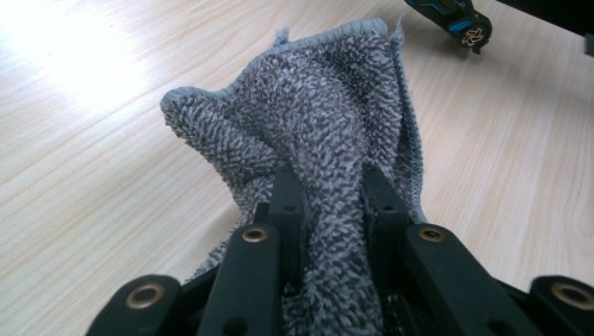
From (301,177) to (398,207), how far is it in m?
0.03

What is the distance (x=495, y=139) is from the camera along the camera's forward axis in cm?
23.9

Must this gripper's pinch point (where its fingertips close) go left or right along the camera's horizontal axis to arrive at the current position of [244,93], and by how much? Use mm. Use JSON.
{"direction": "left", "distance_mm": 28}

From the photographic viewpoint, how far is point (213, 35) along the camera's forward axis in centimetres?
26.3

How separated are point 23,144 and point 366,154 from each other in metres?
0.21

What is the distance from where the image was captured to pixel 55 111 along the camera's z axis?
0.20m

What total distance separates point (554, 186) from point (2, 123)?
37.4cm

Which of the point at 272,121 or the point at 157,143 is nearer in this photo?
the point at 272,121

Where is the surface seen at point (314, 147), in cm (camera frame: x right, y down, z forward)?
(0.5, -0.6, 9.0)

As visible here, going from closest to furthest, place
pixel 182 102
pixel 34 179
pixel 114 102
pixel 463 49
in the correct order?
pixel 182 102
pixel 34 179
pixel 114 102
pixel 463 49

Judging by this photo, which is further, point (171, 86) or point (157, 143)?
point (171, 86)

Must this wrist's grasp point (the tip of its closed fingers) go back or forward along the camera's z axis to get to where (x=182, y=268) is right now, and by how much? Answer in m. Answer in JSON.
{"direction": "forward", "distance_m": 0.043}

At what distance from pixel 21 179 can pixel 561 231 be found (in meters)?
0.33

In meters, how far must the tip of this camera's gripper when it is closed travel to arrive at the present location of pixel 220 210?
0.09

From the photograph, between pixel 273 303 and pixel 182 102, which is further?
pixel 182 102

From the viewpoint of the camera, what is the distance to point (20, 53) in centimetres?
22.2

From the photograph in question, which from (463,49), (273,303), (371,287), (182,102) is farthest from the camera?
(463,49)

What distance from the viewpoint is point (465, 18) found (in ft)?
0.89

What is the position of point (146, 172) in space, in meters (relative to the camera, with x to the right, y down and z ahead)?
(-0.091, 0.003, 0.183)

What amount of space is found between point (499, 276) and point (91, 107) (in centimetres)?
27.9

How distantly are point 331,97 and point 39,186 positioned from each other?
6.88 inches

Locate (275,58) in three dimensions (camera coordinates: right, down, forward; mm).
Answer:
(-8, -38, 106)

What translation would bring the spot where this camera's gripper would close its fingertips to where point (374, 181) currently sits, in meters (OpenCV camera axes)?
(0.013, -0.004, -0.026)

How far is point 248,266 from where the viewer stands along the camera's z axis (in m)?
0.06

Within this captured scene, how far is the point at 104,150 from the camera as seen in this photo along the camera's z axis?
18.8 centimetres

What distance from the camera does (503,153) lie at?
0.23m

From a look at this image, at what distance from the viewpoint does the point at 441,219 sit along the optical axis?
192 mm
